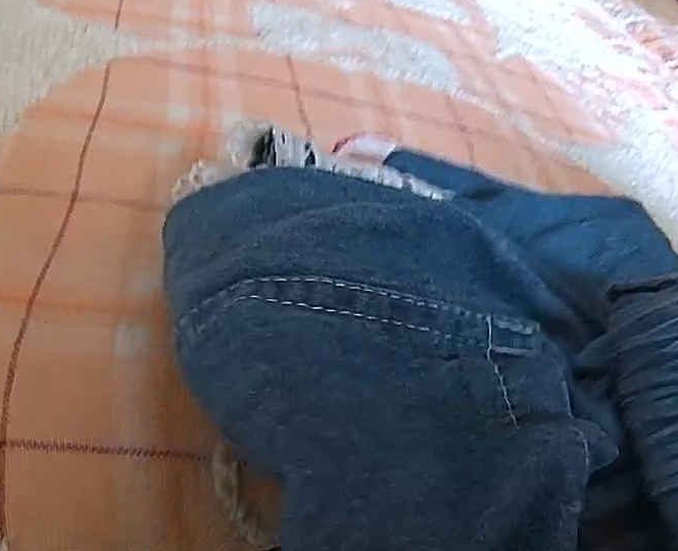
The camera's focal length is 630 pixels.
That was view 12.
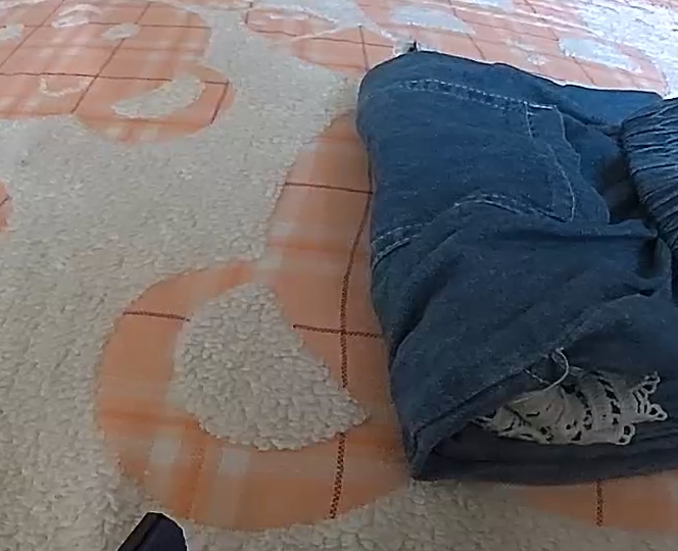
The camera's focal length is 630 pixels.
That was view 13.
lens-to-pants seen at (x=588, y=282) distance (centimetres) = 14.1
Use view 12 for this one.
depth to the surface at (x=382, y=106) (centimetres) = 26.0
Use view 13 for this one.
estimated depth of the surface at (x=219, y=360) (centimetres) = 18.5
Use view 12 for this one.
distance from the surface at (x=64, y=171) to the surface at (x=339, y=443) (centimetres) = 13.0
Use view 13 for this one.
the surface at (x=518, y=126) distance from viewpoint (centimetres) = 22.3
